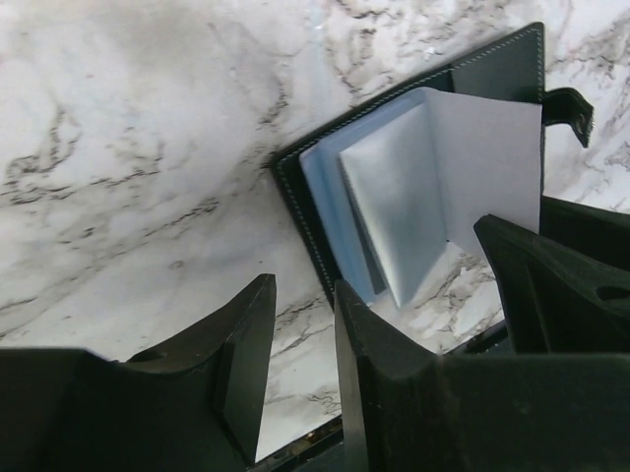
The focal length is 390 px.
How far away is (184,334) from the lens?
8.9cm

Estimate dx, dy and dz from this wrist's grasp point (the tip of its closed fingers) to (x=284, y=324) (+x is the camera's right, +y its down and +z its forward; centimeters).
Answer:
(-1.1, 2.6, 5.7)

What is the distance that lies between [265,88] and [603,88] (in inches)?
10.06

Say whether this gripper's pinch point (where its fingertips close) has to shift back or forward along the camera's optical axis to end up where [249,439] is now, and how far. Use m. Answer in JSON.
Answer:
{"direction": "back", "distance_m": 0.052}

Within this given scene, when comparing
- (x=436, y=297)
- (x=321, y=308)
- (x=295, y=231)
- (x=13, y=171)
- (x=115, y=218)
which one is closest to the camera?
(x=13, y=171)

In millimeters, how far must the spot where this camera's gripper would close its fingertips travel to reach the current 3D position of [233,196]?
50

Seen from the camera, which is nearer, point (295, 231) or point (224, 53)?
point (224, 53)

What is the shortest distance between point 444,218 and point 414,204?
2.9 centimetres

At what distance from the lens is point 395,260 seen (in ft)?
0.672

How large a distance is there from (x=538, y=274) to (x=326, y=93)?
11.7 cm

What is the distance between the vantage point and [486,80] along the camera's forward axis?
19.2 cm

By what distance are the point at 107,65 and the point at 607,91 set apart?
0.318m

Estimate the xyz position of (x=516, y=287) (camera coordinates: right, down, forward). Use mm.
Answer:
(90, 21, 174)

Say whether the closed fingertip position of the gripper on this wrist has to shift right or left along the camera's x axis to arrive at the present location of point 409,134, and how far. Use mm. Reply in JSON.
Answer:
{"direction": "right", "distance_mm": 50}

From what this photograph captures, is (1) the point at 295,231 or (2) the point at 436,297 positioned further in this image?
(2) the point at 436,297

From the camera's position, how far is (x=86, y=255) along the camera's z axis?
0.144 metres

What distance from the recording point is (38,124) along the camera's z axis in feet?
0.401

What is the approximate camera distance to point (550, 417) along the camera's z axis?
0.097 ft

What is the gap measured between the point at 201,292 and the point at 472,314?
215 millimetres

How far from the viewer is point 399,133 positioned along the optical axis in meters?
0.181

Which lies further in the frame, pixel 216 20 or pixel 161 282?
pixel 161 282

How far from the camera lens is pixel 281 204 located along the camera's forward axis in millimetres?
177

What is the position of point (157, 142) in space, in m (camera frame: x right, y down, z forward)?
(-0.059, -0.036, 0.141)

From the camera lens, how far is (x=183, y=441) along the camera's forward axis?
0.058m

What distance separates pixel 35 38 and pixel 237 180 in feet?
0.257

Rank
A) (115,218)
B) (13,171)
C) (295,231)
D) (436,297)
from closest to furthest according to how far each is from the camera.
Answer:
(13,171) < (115,218) < (295,231) < (436,297)

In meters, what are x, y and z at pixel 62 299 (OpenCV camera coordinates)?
(-0.097, 0.022, 0.146)
